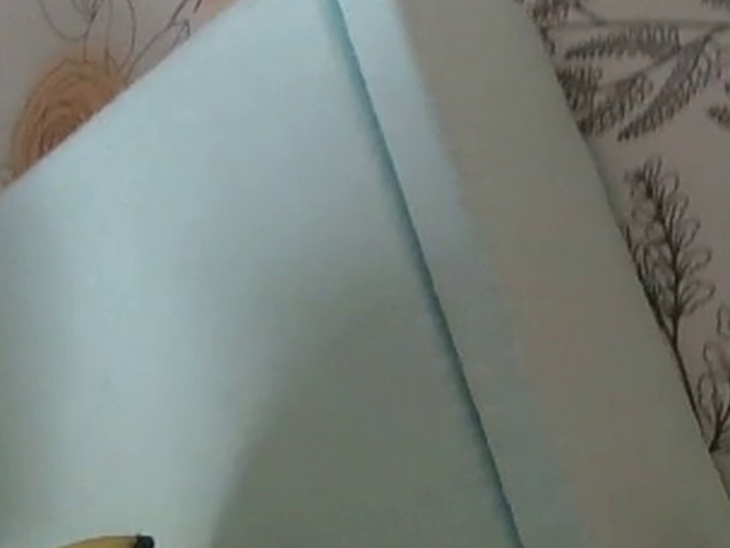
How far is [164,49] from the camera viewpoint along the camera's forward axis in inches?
6.88

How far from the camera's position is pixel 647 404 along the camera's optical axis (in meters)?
0.10

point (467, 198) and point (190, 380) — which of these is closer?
point (467, 198)

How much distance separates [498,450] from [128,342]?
0.05 meters

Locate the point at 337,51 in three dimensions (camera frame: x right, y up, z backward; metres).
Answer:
(-0.003, 0.022, -0.094)

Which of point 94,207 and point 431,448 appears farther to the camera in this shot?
point 94,207

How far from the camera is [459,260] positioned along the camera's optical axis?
85 millimetres

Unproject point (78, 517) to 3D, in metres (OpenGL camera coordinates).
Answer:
(-0.034, -0.029, -0.118)

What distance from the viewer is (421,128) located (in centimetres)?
8.8

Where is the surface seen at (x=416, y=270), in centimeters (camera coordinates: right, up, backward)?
(0.5, 0.0, -8.8)

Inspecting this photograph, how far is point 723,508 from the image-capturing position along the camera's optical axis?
0.343 feet

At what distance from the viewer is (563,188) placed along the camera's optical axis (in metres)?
0.11

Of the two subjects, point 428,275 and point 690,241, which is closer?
point 428,275

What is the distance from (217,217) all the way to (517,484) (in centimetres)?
4.4

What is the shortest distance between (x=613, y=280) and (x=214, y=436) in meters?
0.05

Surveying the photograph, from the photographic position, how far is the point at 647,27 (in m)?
0.12

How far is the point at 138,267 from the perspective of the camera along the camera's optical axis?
0.367 feet

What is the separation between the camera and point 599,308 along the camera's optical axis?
0.10 m

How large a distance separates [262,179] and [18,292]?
4.5 cm

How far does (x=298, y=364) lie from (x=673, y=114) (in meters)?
0.06

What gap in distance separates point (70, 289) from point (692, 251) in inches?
3.02
